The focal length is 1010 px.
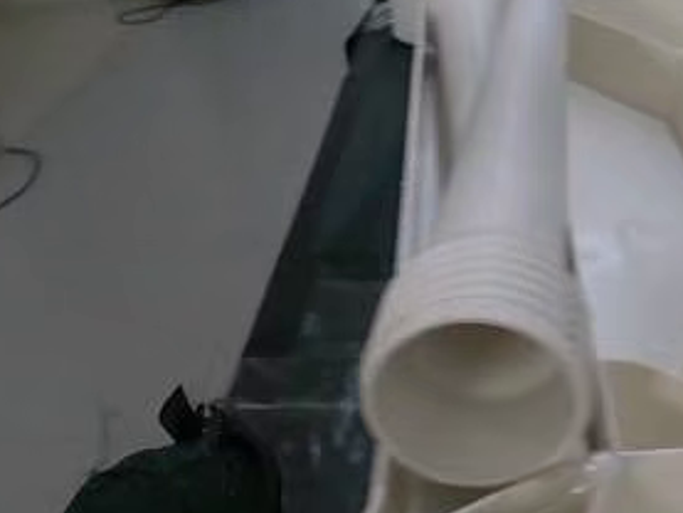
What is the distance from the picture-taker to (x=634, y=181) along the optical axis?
39.2 cm

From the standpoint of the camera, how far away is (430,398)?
20.9cm

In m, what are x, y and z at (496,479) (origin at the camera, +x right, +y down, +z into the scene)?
(0.032, 0.046, 0.205)

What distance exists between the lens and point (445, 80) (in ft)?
1.486

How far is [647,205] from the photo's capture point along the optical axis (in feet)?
1.214

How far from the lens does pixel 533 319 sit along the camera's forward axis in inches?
7.75

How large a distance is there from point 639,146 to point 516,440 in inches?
9.93

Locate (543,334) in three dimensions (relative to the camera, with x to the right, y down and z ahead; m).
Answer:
(0.040, 0.015, 0.194)

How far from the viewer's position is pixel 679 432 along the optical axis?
0.231m

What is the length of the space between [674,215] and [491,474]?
19.3 cm

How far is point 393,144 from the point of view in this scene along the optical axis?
0.453 metres

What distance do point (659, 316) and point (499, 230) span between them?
0.294ft

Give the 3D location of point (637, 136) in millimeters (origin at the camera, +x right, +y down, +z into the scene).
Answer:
(129, -53, 432)

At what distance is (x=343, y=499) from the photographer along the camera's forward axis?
0.251 meters

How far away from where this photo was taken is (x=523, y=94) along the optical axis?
0.346m

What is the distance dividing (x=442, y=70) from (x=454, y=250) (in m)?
0.257
